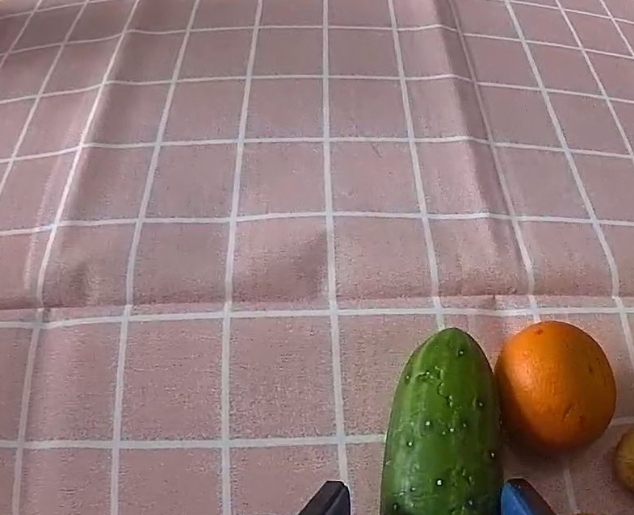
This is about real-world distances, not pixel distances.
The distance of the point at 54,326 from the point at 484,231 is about 6.7 inches.
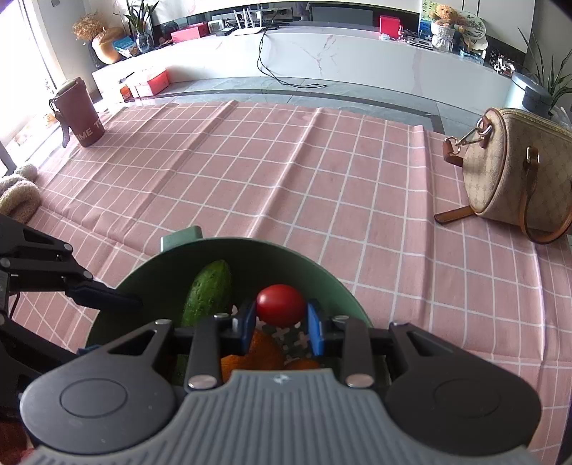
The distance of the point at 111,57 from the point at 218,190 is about 90.5 inches.
